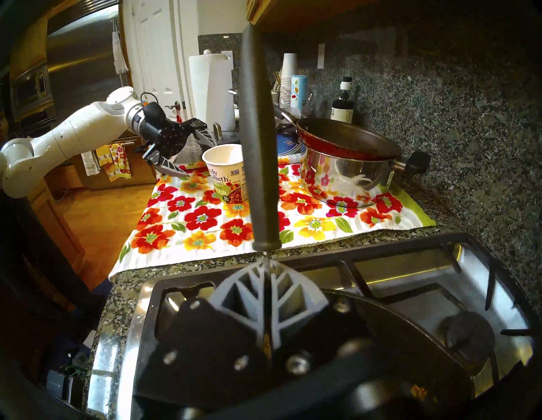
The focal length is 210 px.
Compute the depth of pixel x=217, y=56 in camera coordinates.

Somewhere near 0.67 m.

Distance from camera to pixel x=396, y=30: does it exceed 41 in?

No

